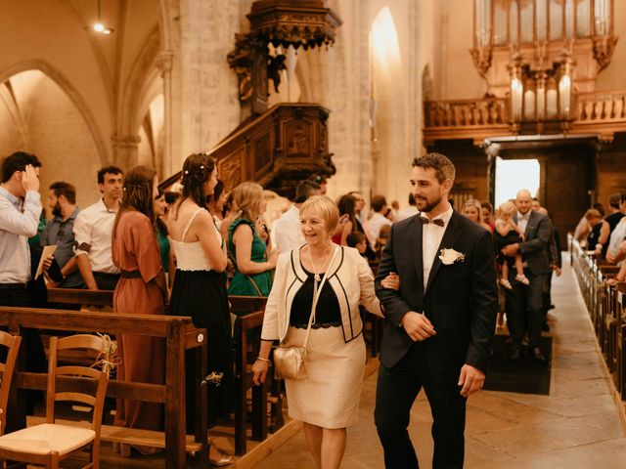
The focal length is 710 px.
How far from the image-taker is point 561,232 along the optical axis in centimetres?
2419

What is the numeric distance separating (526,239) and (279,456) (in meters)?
4.06

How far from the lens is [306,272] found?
3.51 meters

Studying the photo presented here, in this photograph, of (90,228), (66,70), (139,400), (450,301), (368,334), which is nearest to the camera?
(450,301)

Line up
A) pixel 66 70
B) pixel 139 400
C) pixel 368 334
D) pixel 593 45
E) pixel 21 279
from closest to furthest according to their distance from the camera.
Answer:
pixel 139 400, pixel 21 279, pixel 368 334, pixel 66 70, pixel 593 45

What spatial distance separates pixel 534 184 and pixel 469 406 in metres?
19.5

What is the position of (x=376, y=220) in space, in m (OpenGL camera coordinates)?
(0.82, 0.18, -9.27)

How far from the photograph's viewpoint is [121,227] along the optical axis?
4203mm

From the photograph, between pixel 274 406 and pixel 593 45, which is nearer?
pixel 274 406

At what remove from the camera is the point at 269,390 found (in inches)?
216

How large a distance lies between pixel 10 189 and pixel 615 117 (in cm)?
1937

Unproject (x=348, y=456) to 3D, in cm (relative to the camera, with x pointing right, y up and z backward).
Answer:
(23, -146, -466)

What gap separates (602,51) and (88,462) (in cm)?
2246

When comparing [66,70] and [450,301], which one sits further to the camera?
[66,70]

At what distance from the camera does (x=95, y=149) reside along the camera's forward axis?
59.3 feet

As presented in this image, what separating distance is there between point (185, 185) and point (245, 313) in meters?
1.29

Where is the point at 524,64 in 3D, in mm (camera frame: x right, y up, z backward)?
(6430, 5153, -21641)

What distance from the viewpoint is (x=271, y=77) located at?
12.3 metres

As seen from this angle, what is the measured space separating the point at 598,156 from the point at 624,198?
15.2 m

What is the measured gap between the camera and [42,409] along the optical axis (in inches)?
205

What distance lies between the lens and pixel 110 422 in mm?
4988

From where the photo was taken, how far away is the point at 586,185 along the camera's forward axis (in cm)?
2356

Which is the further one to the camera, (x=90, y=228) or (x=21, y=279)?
(x=90, y=228)
